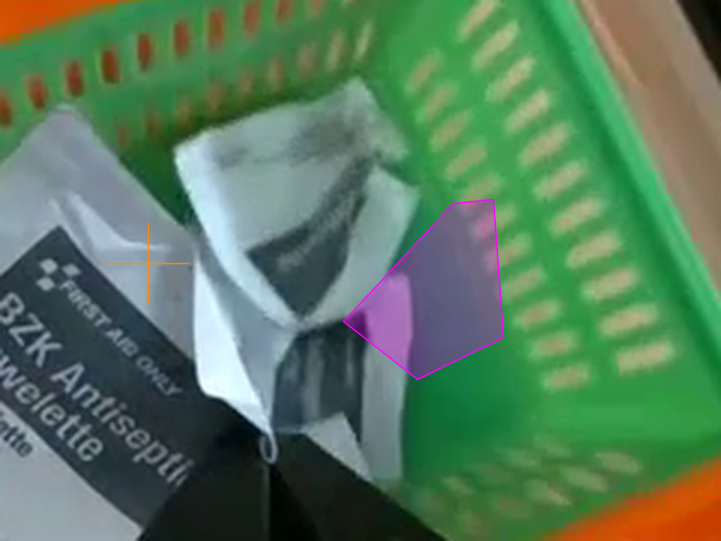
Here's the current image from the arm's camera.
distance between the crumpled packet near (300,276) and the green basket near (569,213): 5.2 cm
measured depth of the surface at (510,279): 21.1 cm
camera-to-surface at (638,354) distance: 18.6 cm
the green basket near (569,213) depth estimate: 18.9 cm
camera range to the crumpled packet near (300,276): 20.0 cm
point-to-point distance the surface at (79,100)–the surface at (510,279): 9.6 cm
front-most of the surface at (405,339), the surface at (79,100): the surface at (79,100)
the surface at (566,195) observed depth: 18.8 cm
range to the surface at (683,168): 23.9 cm
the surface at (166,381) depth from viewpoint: 11.6 cm
